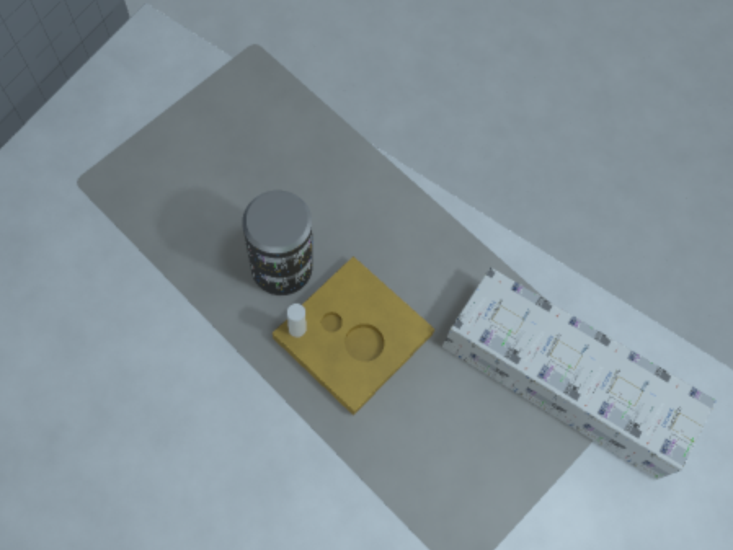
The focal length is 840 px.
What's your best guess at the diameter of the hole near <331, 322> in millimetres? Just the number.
22
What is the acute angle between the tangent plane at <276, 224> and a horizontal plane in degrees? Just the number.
0
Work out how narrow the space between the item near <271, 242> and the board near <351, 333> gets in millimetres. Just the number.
17
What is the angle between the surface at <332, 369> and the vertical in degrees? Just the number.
90
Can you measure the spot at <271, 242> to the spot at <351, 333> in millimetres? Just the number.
148
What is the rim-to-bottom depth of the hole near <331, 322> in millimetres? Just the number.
9
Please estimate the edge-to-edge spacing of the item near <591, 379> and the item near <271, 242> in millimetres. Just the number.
157
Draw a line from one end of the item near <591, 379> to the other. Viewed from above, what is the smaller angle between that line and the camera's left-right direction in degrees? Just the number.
33
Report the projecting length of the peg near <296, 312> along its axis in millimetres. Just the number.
52
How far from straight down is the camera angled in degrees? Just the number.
22
